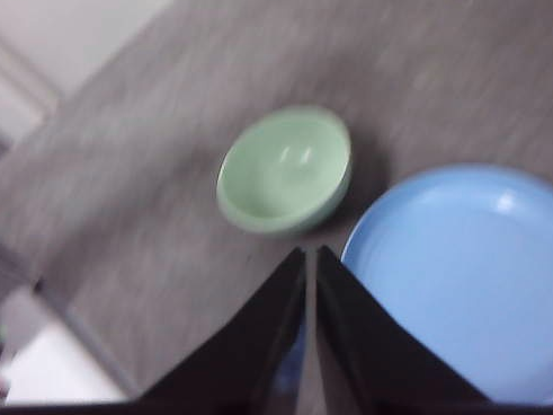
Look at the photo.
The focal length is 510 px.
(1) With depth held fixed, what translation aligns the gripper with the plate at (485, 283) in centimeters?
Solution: It needs 13.7 centimetres right and 17.3 centimetres down.
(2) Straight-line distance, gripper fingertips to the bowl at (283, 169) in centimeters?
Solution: It's 41.6 centimetres.
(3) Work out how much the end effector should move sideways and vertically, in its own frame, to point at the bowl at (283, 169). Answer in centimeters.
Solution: Move the gripper 2.7 centimetres left and 14.9 centimetres down.
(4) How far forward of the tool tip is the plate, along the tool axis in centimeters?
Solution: About 22.5 centimetres along the axis.
